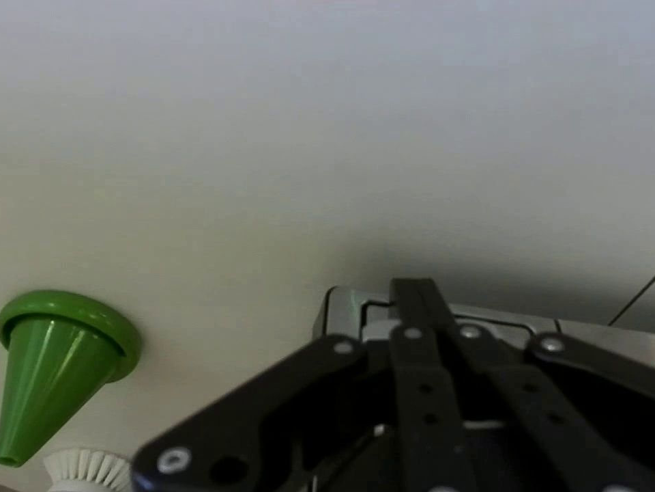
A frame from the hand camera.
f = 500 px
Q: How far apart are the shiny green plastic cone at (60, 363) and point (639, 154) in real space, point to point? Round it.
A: around 26 centimetres
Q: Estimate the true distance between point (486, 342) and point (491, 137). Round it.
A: around 7 centimetres
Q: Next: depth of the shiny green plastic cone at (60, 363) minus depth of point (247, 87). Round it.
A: around 8 centimetres
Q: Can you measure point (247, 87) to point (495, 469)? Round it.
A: around 13 centimetres
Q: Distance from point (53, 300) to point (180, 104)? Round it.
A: around 14 centimetres
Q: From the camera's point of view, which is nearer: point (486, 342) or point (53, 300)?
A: point (486, 342)
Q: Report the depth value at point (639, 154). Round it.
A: around 17 centimetres
